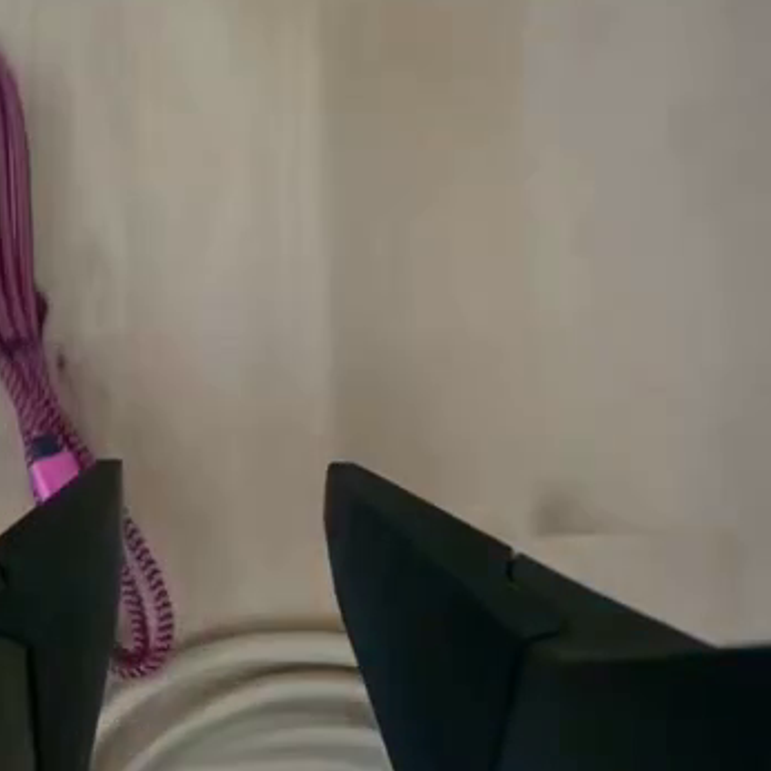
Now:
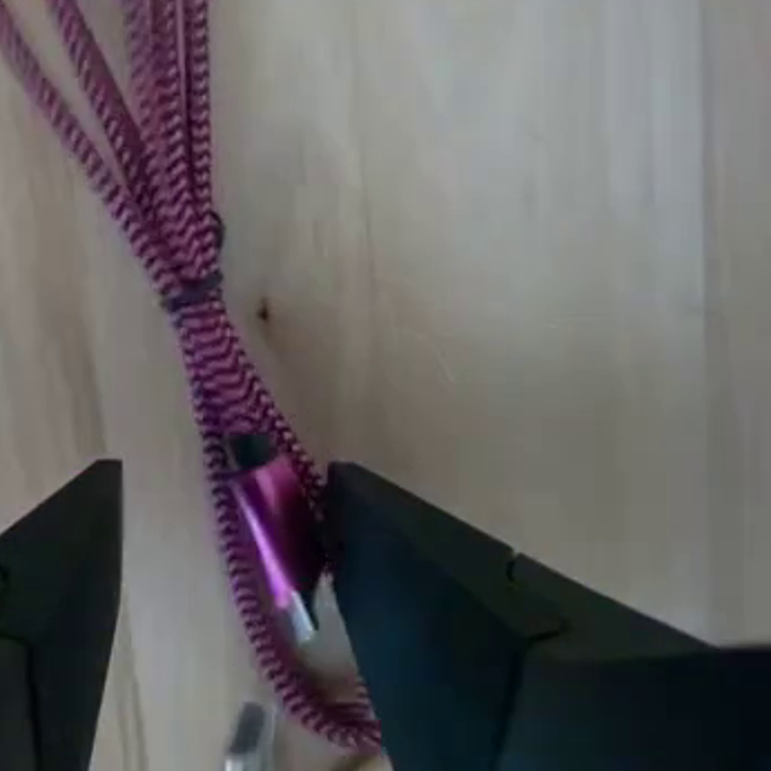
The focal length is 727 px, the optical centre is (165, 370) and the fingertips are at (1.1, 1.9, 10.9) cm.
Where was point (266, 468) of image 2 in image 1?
[52, 458]
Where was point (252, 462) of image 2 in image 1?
[44, 457]
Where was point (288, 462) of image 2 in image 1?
[71, 456]
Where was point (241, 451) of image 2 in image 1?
[37, 450]
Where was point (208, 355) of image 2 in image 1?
[22, 388]
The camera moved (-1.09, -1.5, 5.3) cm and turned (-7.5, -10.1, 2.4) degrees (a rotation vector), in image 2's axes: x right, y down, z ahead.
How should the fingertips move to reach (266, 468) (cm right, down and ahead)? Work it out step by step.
Match in image 1: (52, 458)
Lens distortion: small
With the camera's turn undone = (52, 458) rotated by (7.5, 10.1, -2.4) degrees = (183, 364)
Shift in y = 364 − 468 = -104 px
Pixels from centre = 364 − 370 = -6 px
Depth = (focal length × move down − pixels from centre × move ahead) ÷ shift = (727 × (-1.5) − (-6) × 5.3) ÷ (-104) = (-1090.5 − (-31.8)) ÷ (-104) = -1058.7 ÷ (-104) = 10.2 cm
Right of the camera = (x − centre x) × depth ÷ focal length = (266 − 165) × 10.2 ÷ 727 = 1.4 cm
Down from the camera = (y − centre y) × depth ÷ focal length = (468 − 370) × 10.2 ÷ 727 = 1.4 cm
From the fingertips = (right, down, depth) − fingertips = (1.4, 1.4, 10.2) − (1.1, 1.9, 10.9) = (0.3, -0.5, -0.7) cm
Between the fingers? yes
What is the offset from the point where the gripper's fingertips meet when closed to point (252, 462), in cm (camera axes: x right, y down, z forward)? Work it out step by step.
Match in image 1: (44, 457)
Lens distortion: small
With the camera's turn undone = (44, 457) rotated by (7.5, 10.1, -2.4) degrees = (175, 363)
Shift in y = 363 − 462 = -99 px
Pixels from centre = 363 − 370 = -7 px
Depth = (focal length × move down − pixels from centre × move ahead) ÷ shift = (727 × (-1.5) − (-7) × 5.3) ÷ (-99) = (-1090.5 − (-37.1)) ÷ (-99) = -1053.4 ÷ (-99) = 10.6 cm
Right of the camera = (x − centre x) × depth ÷ focal length = (252 − 165) × 10.6 ÷ 727 = 1.3 cm
Down from the camera = (y − centre y) × depth ÷ focal length = (462 − 370) × 10.6 ÷ 727 = 1.3 cm
From the fingertips = (right, down, depth) − fingertips = (1.3, 1.3, 10.6) − (1.1, 1.9, 10.9) = (0.2, -0.6, -0.3) cm
Between the fingers? yes
